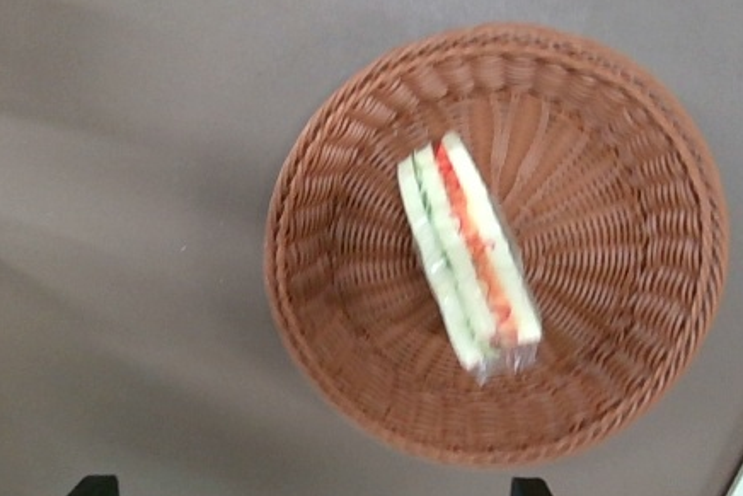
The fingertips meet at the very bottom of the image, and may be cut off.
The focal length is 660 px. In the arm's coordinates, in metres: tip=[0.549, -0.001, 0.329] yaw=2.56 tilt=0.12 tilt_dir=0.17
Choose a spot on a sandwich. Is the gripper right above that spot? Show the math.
Sandwich: pixel (467, 266)
Spot straight below the gripper: (388, 240)
Gap right in the image ≈ 0.051 m
Gap up in the image ≈ 0.001 m
Image right, in the arm's axes = (cos(yaw), sin(yaw)) = (cos(2.56), sin(2.56)) = (-0.836, 0.549)
Image up, in the arm's axes = (-sin(yaw), cos(yaw)) = (-0.549, -0.836)
Move = gap right × image right + gap up × image up = 0.051 × (-0.836, 0.549) + 0.001 × (-0.549, -0.836) = (-0.043, 0.027) m
Goal = tip + move = (0.549, -0.001) + (-0.043, 0.027) = (0.506, 0.026) m
Length of the move = √((-0.043)² + 0.027²) = 0.051 m
Lined up (within 0.02 m)? 0.051 ≥ 0.02, so no
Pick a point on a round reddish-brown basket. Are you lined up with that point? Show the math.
Round reddish-brown basket: pixel (331, 351)
Spot straight below the gripper: (388, 240)
Gap right in the image ≈ -0.039 m
Gap up in the image ≈ -0.077 m
Image right, in the arm's axes = (cos(yaw), sin(yaw)) = (cos(2.56), sin(2.56)) = (-0.836, 0.549)
Image up, in the arm's axes = (-sin(yaw), cos(yaw)) = (-0.549, -0.836)
Move = gap right × image right + gap up × image up = -0.039 × (-0.836, 0.549) + (-0.077) × (-0.549, -0.836) = (0.075, 0.043) m
Goal = tip + move = (0.549, -0.001) + (0.075, 0.043) = (0.624, 0.042) m
Length of the move = √(0.075² + 0.043²) = 0.086 m
Lined up (within 0.02 m)? 0.086 ≥ 0.02, so no
